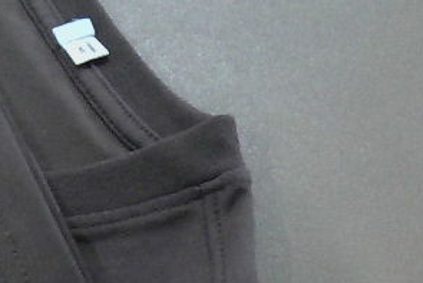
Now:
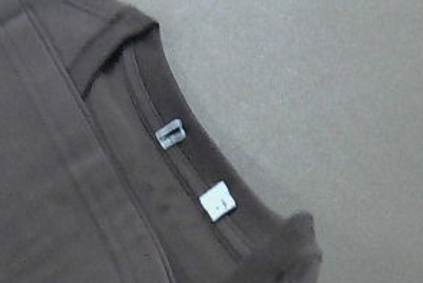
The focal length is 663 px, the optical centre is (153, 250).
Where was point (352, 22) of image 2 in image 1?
out of view
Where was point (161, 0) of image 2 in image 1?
out of view
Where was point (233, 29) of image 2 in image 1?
out of view
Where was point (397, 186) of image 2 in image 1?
[341, 102]
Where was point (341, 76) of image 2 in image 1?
out of view
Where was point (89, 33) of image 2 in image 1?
out of view
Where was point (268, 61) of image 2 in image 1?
out of view
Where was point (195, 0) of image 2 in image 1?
out of view
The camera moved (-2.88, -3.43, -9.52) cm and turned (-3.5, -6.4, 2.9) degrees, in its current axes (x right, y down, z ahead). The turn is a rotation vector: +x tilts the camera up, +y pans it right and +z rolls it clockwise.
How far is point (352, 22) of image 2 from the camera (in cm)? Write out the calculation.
Match in image 1: out of view, so can't triangulate
Depth: about 32.9 cm
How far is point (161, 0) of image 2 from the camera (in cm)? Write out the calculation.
Match in image 1: out of view, so can't triangulate
Depth: about 35.7 cm
